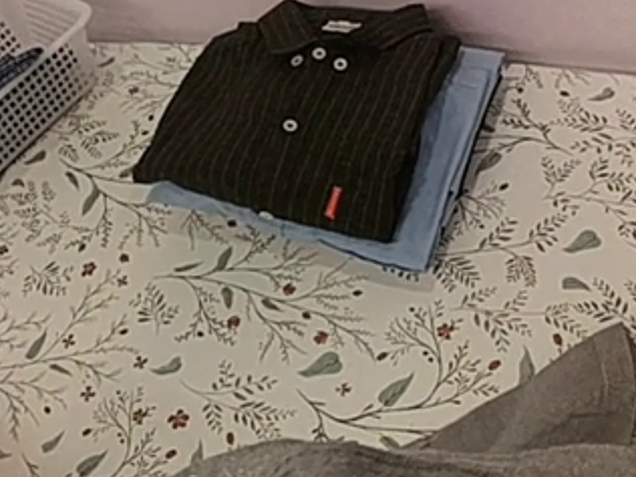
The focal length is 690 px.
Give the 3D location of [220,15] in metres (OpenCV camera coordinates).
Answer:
(-0.114, -0.262, 0.772)

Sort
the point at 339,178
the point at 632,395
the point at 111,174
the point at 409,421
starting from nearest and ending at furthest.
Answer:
the point at 632,395 → the point at 409,421 → the point at 339,178 → the point at 111,174

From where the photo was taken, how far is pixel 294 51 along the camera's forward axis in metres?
0.602

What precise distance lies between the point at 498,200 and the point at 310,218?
0.161 metres

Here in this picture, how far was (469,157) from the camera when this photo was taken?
1.959ft

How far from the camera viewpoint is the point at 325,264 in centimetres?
57.3

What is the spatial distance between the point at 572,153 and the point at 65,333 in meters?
0.483

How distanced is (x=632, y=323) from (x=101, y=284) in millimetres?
461

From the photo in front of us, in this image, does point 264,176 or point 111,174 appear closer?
point 264,176

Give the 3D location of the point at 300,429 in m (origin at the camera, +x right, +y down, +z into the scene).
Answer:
(-0.012, 0.141, 0.493)

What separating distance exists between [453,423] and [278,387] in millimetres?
137

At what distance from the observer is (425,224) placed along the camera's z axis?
531 millimetres

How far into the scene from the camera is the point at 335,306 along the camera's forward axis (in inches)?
21.56

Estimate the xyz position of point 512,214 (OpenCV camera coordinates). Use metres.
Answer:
(0.160, -0.018, 0.553)

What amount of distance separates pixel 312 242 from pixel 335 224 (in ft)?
0.224

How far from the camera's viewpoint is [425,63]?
56.3cm

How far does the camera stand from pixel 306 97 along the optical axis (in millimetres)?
569

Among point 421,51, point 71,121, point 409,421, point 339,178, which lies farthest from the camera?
point 71,121

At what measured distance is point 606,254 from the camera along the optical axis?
50.7 centimetres

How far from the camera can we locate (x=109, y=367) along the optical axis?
0.568 metres

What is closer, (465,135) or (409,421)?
(409,421)

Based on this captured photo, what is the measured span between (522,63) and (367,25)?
17.2 cm

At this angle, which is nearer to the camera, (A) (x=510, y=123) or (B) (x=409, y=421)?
(B) (x=409, y=421)
